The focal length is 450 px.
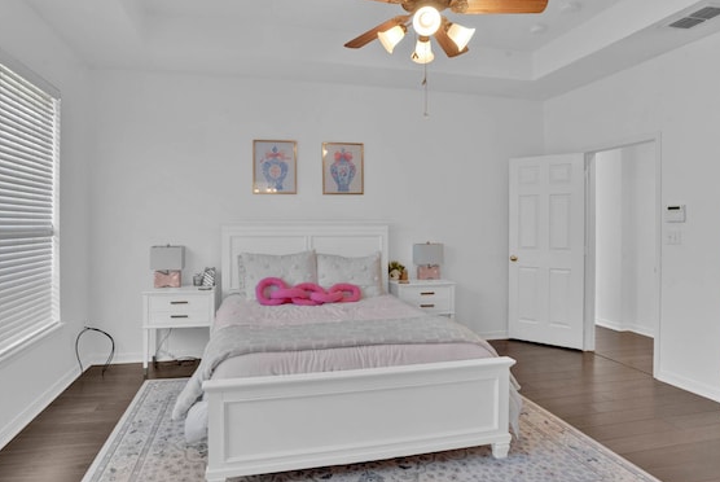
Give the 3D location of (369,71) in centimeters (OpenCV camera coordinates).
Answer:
(8, -155, 407)

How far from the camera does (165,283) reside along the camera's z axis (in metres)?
3.91

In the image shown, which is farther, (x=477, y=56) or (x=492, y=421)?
(x=477, y=56)

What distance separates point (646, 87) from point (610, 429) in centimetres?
285

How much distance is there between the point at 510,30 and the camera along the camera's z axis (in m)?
3.91

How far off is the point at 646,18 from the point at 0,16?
4.22 m

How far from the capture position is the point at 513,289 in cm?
493

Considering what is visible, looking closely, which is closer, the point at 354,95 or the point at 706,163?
the point at 706,163

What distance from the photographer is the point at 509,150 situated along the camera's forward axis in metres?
5.00

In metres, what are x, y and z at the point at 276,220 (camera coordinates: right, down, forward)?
(-0.82, -0.20, 4.32)

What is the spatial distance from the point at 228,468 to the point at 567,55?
4.13m

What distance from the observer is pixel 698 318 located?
3.54 meters

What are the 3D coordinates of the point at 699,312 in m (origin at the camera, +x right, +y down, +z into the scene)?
(2.59, 0.55, 3.53)

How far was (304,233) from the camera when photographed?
169 inches

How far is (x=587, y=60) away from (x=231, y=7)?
3009 millimetres

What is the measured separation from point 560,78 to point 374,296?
2755 mm

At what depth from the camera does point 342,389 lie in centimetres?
222

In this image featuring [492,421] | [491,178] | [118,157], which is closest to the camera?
[492,421]

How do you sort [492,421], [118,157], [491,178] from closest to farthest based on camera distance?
1. [492,421]
2. [118,157]
3. [491,178]

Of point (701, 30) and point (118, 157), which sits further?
point (118, 157)

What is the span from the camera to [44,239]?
3.17 m

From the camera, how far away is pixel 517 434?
8.48 ft

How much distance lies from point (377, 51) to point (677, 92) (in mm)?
2453
